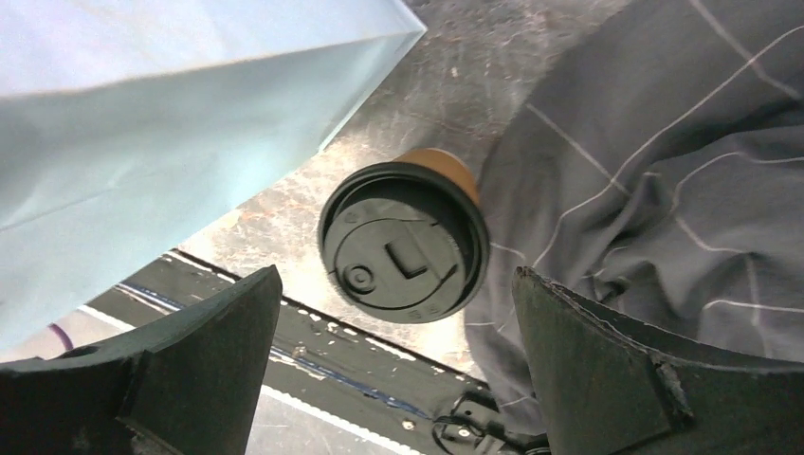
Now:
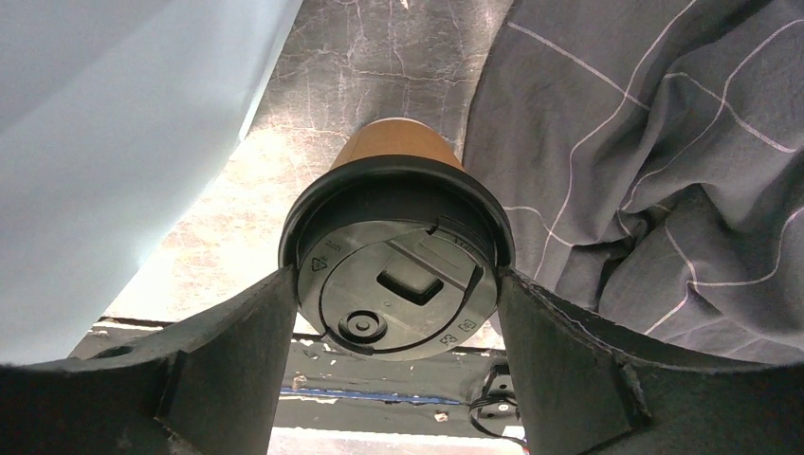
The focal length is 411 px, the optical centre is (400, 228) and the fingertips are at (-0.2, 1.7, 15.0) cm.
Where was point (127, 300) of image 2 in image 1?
[195, 240]
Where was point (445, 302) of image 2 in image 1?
[423, 284]
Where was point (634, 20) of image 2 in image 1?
[628, 124]
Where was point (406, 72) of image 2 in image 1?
[444, 121]
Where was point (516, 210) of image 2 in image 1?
[506, 251]
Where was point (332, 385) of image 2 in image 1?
[325, 363]
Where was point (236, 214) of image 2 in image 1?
[293, 195]
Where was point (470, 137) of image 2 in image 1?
[483, 182]
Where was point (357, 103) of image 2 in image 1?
[403, 135]
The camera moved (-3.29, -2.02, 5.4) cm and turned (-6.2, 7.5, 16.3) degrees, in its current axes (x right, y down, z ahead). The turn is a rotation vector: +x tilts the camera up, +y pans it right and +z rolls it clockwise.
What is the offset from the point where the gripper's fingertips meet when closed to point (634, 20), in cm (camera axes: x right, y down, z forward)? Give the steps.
In image 1: (628, 124)
Lens distortion: small
Without the rotation = (628, 124) rotated by (6.2, -7.5, -16.3) degrees = (527, 31)
Parallax in x = 527 - 634 = -107 px
Pixels from centre = 527 - 400 = 127 px
Depth = (focal length × move right - pixels from centre × move ahead) / parallax = (411 × (-3.29) - 127 × 5.4) / (-107) = (-1352.19 - 685.8) / (-107) = -2037.99 / (-107) = 19.0 cm
Right of the camera ≈ 10.9 cm
Down from the camera ≈ -9.7 cm
Offset = (right, down, depth) - fingertips = (10.9, -9.7, 19.0) - (-0.2, 1.7, 15.0) = (11.1, -11.4, 4.0) cm
Would closing now pinch that exact spot? no
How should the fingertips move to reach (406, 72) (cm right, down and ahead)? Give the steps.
In image 1: (444, 121)
Lens distortion: small
Without the rotation = (444, 121) rotated by (6.2, -7.5, -16.3) degrees = (352, 72)
Parallax in x = 352 - 406 = -54 px
Pixels from centre = 352 - 400 = -48 px
Depth = (focal length × move right - pixels from centre × move ahead) / parallax = (411 × (-3.29) - (-48) × 5.4) / (-54) = (-1352.19 - (-259.2)) / (-54) = -1092.99 / (-54) = 20.2 cm
Right of the camera = (x - centre x) × depth / focal length = (406 - 400) × 20.2 / 411 = 0.3 cm
Down from the camera = (y - centre y) × depth / focal length = (72 - 228) × 20.2 / 411 = -7.7 cm
Offset = (right, down, depth) - fingertips = (0.3, -7.7, 20.2) - (-0.2, 1.7, 15.0) = (0.5, -9.4, 5.2) cm
Would closing now pinch that exact spot? no
